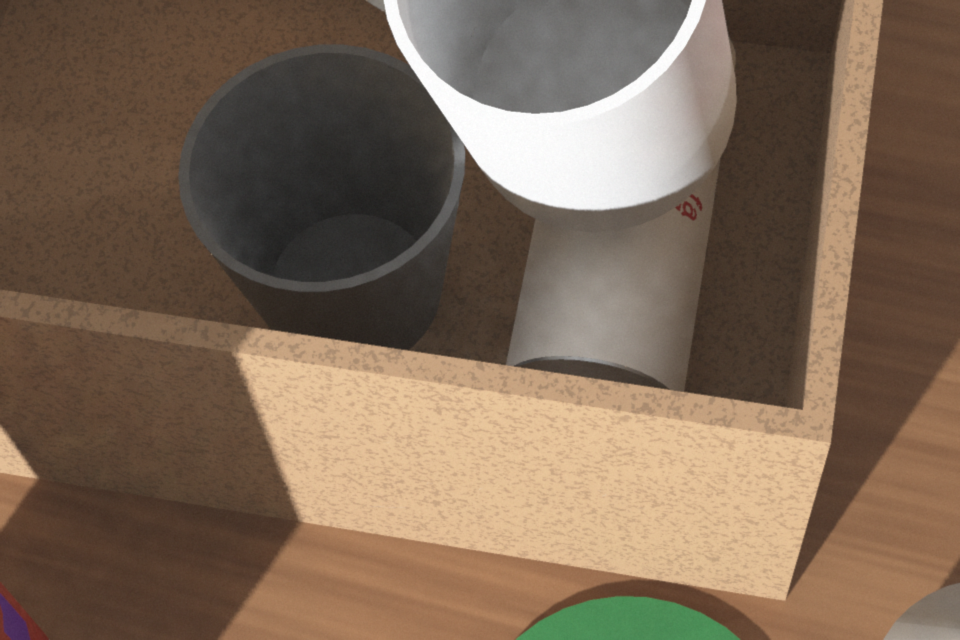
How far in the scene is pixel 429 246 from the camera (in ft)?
1.748

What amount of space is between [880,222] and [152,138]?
24.3 cm

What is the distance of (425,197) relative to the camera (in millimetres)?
591

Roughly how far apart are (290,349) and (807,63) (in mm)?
249

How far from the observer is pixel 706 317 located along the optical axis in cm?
60.2

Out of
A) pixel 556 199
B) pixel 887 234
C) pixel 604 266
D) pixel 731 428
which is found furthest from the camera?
pixel 887 234

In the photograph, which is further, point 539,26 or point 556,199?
point 539,26

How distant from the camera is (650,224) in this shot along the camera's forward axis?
0.559 metres

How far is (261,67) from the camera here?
55.9cm

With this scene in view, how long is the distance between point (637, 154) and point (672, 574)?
0.460ft

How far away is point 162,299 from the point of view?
0.615m

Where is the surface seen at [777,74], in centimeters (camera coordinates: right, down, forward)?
(10.0, -8.2, 64.1)

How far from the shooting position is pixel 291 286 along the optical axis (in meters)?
0.526

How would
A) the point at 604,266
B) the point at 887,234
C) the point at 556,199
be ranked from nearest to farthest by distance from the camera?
the point at 556,199
the point at 604,266
the point at 887,234

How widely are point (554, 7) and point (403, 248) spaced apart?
99mm

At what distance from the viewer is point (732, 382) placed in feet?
1.940

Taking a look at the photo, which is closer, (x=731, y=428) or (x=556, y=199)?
(x=731, y=428)

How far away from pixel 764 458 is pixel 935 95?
0.215 meters

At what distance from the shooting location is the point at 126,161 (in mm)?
639

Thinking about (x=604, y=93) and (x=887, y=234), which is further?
(x=887, y=234)

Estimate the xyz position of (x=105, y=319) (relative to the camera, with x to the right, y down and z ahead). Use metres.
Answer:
(-0.094, 0.000, 0.480)

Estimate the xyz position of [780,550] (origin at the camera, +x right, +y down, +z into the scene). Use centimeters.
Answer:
(8.3, 6.4, 52.6)

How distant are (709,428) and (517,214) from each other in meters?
0.177
